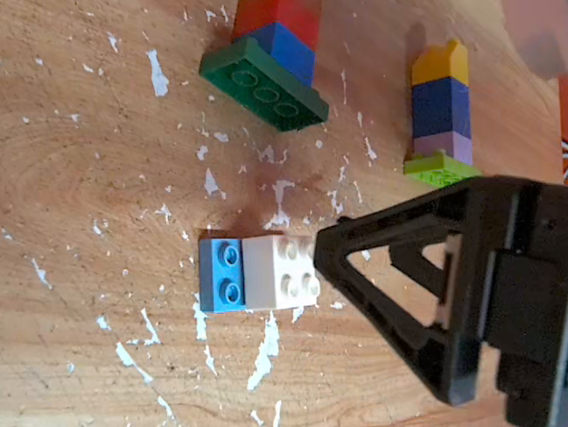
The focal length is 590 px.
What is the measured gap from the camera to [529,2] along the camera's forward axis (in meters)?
0.219

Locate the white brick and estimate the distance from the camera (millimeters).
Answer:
[275, 274], 298 millimeters

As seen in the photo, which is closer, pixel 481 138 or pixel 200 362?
pixel 200 362

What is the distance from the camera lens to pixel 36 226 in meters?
0.212

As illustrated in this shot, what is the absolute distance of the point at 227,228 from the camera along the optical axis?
28.8 cm

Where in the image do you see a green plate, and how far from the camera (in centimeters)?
(263, 85), 28.5 centimeters

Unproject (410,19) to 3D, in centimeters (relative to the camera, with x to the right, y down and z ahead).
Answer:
(9.6, -13.9, 45.8)

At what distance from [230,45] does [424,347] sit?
15.6 cm

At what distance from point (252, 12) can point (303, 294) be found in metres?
0.141

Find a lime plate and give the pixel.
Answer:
[438, 171]

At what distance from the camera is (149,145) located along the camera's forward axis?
0.838 feet

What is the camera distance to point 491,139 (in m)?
0.564

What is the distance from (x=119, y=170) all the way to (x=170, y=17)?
0.249ft

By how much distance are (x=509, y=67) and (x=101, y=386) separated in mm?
536

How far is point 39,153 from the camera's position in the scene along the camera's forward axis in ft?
0.711

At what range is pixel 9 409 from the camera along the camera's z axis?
0.199m

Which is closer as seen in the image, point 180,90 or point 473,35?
point 180,90

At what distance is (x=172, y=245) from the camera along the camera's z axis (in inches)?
10.28

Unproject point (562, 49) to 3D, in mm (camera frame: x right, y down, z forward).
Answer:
(97, -54, 212)

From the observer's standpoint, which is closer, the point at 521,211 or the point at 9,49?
the point at 521,211
